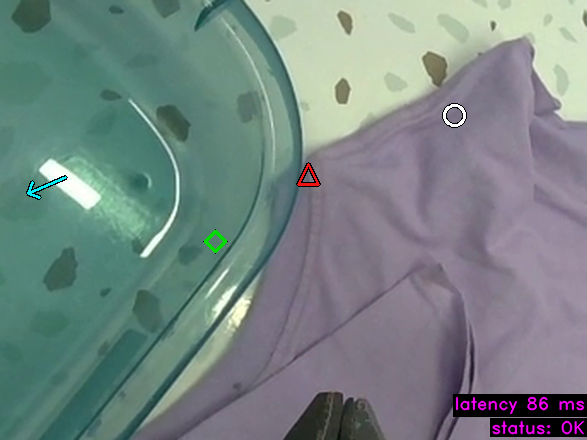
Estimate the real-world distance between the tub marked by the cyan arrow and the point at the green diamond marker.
I'd say 8.4 cm.

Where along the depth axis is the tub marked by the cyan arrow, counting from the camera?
Somewhere near 31.5 cm.

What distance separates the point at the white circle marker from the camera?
35.9 cm.

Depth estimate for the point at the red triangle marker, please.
34.1 cm from the camera.

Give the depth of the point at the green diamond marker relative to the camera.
33.2 cm or so.

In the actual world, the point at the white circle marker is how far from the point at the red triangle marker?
Somewhere around 8.8 cm.

